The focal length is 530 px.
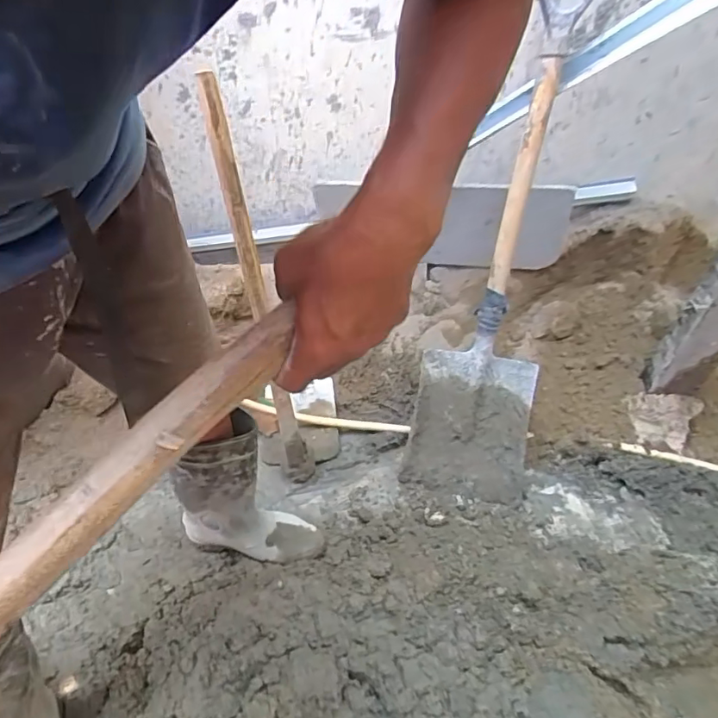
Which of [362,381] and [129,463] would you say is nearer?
[129,463]

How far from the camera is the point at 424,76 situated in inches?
12.37

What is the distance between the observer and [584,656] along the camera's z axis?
0.813m

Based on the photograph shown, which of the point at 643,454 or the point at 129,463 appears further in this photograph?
the point at 643,454

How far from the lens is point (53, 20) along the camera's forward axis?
214mm

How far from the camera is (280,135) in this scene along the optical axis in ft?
4.075

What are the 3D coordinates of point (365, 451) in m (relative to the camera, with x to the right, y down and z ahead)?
(0.008, 0.208, 1.203)

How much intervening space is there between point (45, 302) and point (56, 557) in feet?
0.834

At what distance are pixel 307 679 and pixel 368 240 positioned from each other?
2.060 ft

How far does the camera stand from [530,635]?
842 mm

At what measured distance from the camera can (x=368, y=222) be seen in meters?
0.303

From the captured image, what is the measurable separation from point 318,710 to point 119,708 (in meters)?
0.276

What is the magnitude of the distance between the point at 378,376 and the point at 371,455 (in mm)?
213

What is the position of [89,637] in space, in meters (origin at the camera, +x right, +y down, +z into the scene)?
(-0.469, 0.482, 0.868)

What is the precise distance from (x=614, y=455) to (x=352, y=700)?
0.752 metres

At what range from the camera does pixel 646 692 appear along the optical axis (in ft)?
2.595

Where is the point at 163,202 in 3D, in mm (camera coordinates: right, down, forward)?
(-207, -165, 540)

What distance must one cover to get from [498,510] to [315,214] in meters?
0.815

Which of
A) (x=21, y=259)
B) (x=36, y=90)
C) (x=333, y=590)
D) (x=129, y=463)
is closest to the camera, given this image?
(x=36, y=90)

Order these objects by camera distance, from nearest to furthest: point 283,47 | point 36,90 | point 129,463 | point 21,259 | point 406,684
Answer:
point 36,90
point 129,463
point 21,259
point 406,684
point 283,47

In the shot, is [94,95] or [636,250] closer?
[94,95]

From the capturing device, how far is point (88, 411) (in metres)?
1.132

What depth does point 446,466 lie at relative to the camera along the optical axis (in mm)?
1147
